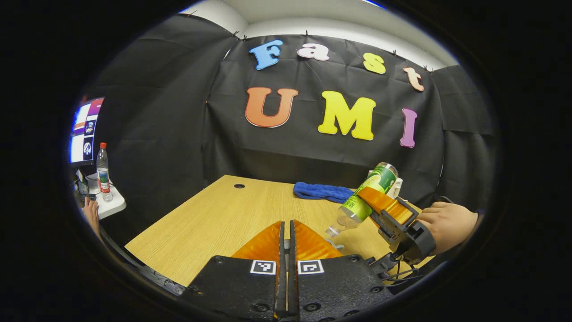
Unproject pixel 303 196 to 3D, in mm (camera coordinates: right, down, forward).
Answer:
(78, 159, 602)

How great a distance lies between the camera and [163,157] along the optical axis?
0.54 meters

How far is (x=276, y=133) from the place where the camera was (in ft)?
2.51

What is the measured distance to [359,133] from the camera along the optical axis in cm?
71.4

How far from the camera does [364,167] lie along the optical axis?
725 mm

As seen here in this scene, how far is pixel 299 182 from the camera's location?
777 millimetres

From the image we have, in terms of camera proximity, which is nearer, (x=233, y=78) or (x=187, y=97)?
(x=187, y=97)

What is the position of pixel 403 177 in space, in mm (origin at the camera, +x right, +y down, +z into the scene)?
(781, 102, 706)

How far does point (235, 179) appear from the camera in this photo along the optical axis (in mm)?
742

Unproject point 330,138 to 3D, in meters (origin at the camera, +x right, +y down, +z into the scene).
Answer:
(0.244, -0.157, 0.739)

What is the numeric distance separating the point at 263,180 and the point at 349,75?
93.1 centimetres

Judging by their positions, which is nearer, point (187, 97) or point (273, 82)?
point (187, 97)

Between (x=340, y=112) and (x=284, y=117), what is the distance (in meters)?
0.32

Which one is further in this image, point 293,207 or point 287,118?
point 287,118

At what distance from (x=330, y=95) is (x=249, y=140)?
55.6cm

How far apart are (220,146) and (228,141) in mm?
65

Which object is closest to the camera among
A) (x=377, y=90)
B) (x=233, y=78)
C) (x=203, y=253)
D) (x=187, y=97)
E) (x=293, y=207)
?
(x=203, y=253)

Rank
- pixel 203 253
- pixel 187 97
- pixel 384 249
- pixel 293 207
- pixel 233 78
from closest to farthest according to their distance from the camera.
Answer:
pixel 203 253 → pixel 384 249 → pixel 293 207 → pixel 187 97 → pixel 233 78

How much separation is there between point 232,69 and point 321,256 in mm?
1121

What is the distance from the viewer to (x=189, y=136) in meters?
0.67

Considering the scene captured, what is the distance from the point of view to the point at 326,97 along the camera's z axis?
0.72 metres

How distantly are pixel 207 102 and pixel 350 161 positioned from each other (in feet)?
3.14

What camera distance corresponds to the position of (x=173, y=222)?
0.27m
